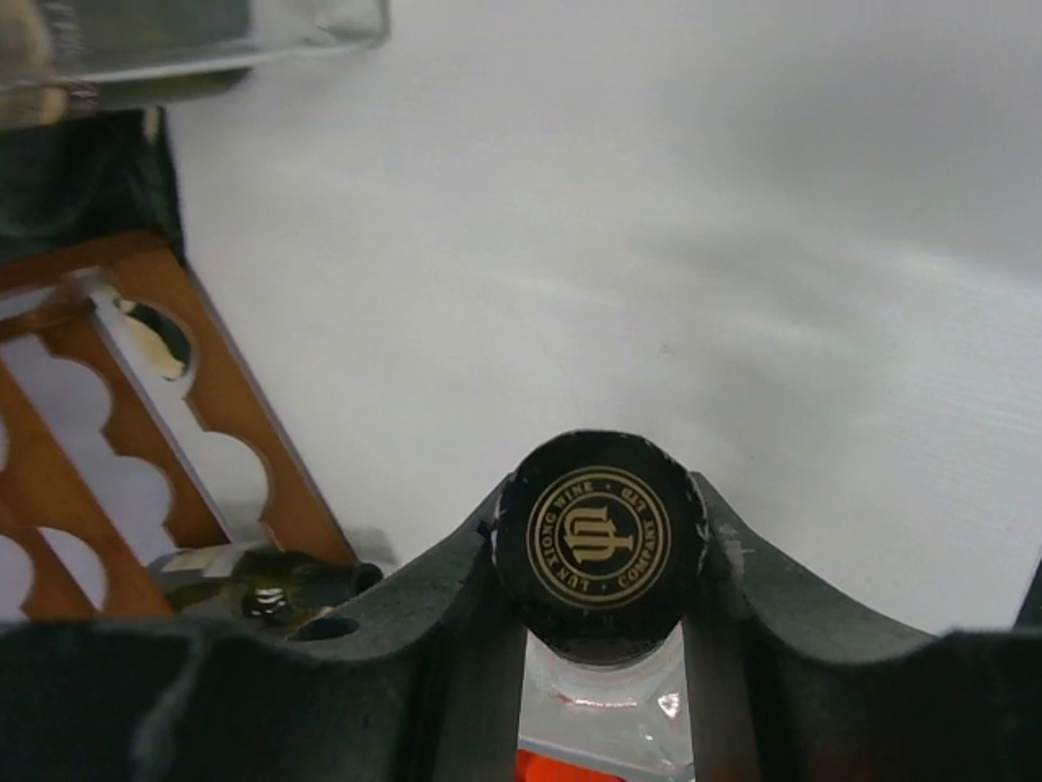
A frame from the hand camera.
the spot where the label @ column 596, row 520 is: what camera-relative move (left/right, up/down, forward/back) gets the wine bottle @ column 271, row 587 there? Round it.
0.24 meters right, then 0.12 meters up, then 0.40 meters back.
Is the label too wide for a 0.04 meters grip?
No.
